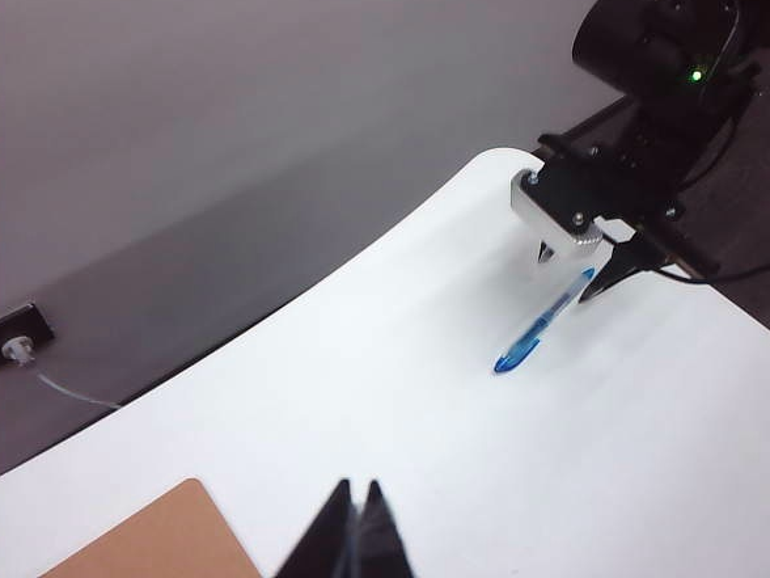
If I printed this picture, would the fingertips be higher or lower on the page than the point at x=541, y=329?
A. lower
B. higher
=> A
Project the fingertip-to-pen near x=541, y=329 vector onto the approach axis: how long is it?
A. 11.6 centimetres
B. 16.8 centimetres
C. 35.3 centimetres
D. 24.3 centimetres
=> C
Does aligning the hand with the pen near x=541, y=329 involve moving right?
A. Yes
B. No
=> A
